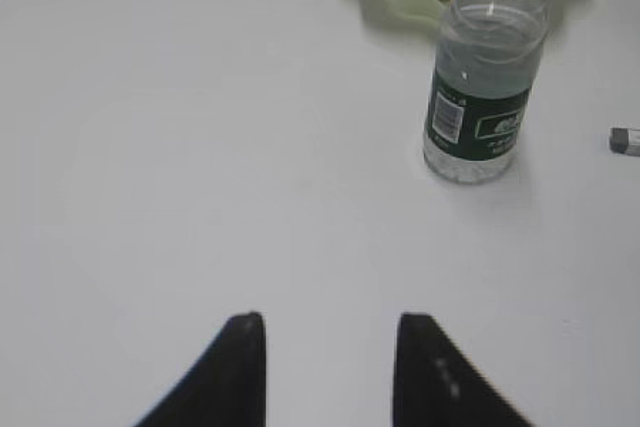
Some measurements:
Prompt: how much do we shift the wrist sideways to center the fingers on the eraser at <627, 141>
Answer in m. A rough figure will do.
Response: Something like 0.20 m right.

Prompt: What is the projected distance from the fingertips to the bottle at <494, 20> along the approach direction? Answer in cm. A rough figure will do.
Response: About 27 cm along the axis.

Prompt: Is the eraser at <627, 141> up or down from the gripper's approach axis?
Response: Move the gripper down.

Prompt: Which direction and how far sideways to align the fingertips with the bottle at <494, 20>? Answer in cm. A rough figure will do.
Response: Something like 9 cm right.

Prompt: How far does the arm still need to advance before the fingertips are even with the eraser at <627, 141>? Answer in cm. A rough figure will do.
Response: Roughly 34 cm ahead of the tips.

